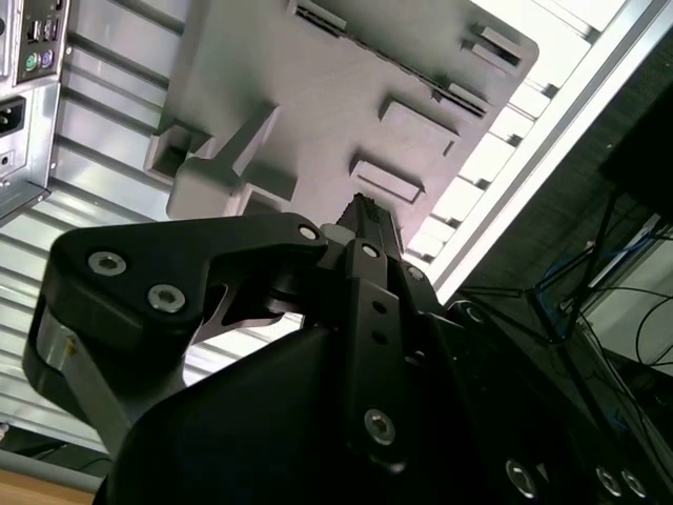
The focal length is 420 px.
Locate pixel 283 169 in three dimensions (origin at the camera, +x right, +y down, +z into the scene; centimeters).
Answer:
(-4.0, -6.2, 32.3)

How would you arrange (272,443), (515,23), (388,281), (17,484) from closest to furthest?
1. (272,443)
2. (388,281)
3. (515,23)
4. (17,484)

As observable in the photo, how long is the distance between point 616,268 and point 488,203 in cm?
107.5

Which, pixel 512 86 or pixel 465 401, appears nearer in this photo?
pixel 465 401

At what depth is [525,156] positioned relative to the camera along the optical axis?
31.6 cm

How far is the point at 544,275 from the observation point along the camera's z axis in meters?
1.358

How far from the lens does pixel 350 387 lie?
0.228 ft

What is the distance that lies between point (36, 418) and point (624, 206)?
1.434 meters

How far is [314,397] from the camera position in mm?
73

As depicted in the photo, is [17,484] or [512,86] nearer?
[512,86]

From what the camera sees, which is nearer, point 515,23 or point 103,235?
point 103,235

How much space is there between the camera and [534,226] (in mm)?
1273

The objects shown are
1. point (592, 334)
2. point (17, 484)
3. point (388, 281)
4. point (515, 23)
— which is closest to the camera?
point (388, 281)

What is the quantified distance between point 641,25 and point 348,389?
326mm

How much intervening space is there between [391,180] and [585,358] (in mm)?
1015

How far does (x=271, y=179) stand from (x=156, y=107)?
0.334ft

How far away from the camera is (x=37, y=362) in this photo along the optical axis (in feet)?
0.265

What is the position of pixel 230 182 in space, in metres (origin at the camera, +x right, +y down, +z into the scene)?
(-0.046, -0.030, 0.185)

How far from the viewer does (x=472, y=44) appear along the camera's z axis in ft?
0.885

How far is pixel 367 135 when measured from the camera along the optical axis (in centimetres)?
30.5

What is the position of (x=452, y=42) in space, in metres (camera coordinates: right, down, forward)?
(0.077, -0.136, 0.270)

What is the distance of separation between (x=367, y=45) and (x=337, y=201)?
0.387 feet

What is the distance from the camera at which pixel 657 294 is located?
121.3cm
